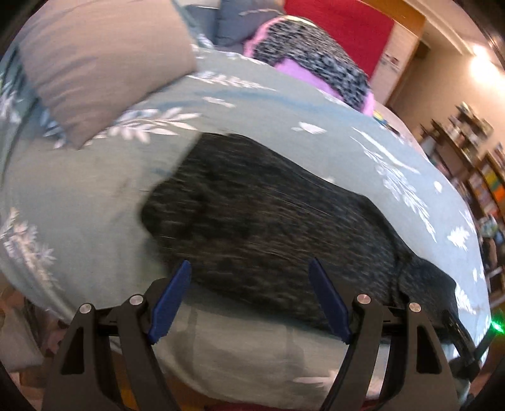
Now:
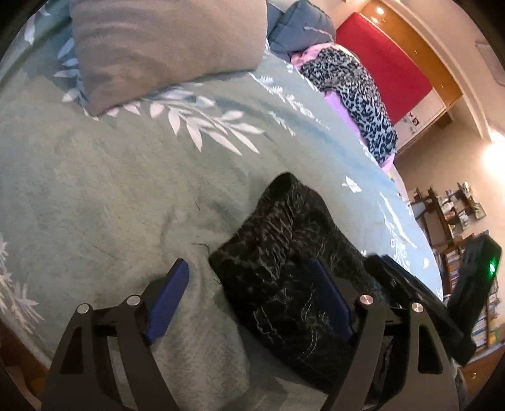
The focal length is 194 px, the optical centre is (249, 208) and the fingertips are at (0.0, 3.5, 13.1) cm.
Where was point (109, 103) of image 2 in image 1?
[84, 138]
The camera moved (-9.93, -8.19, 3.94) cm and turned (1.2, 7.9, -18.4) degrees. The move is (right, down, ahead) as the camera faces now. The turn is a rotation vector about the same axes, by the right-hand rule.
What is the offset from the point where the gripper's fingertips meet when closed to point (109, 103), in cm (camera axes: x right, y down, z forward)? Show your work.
In image 1: (84, 138)
Lens distortion: too large to triangulate
Depth by eye ~ 14.6 cm
Right of the camera ~ -15.1 cm
Down from the camera ~ -11.4 cm
Offset = (right, down, depth) - fingertips = (-15.1, -11.4, 14.6) - (0.0, 3.5, 13.1) = (-15.1, -14.9, 1.5) cm
Between the fingers? no
